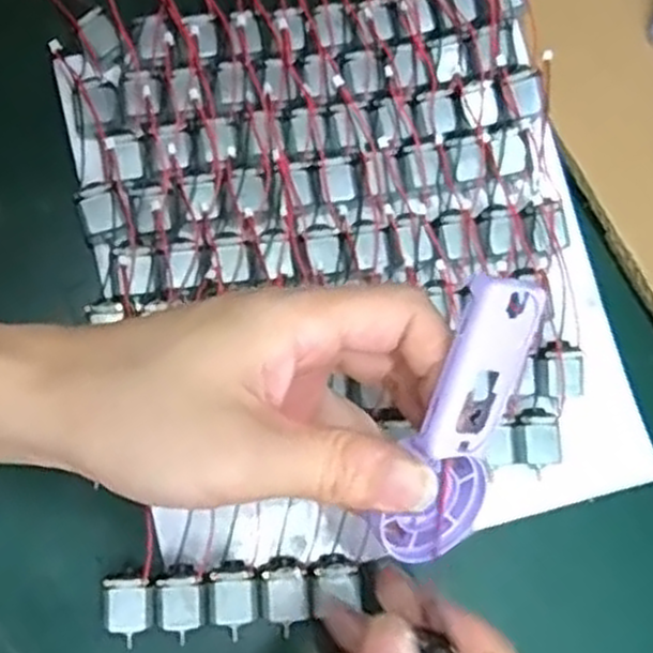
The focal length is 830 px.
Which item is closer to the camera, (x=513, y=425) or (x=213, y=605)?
(x=213, y=605)

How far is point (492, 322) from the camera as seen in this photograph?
0.792ft

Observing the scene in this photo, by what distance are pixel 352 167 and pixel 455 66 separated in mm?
67

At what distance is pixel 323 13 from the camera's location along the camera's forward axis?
1.229ft

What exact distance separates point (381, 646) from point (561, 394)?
0.479ft

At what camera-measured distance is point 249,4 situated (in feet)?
1.21

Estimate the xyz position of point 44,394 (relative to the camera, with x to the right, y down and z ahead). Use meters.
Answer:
(-0.082, 0.020, 0.237)

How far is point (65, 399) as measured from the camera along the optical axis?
23.4 centimetres

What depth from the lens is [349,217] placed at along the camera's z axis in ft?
1.17

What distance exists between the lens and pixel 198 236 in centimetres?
34.5

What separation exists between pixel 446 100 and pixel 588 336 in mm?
121

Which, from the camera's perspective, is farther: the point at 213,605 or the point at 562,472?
the point at 562,472

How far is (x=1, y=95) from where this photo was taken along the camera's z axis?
36.3 centimetres

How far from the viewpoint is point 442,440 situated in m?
0.25

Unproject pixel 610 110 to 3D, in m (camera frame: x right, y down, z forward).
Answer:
(0.133, -0.101, 0.397)

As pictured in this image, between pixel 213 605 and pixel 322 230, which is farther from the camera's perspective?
pixel 322 230

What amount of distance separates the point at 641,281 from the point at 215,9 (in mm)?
224

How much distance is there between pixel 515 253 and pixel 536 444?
0.08 m

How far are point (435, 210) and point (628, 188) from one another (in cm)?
9.2

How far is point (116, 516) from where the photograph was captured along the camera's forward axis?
329 mm

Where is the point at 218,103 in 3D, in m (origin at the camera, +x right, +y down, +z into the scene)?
(-0.047, -0.097, 0.358)
